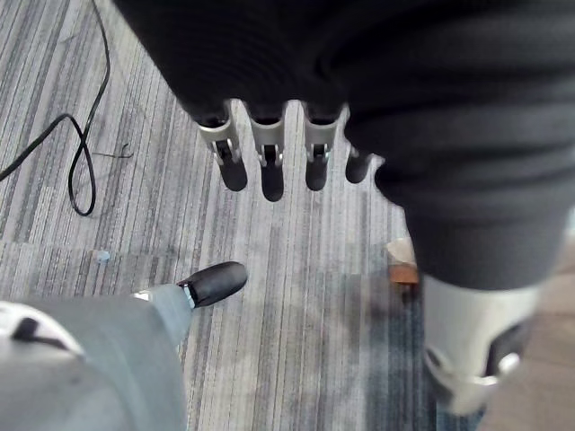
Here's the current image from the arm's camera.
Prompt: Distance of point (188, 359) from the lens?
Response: approx. 20.2 in

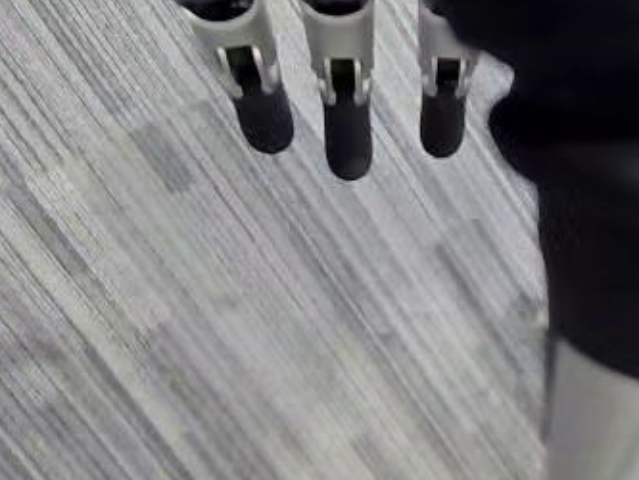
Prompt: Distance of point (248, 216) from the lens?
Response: approx. 25.0 in

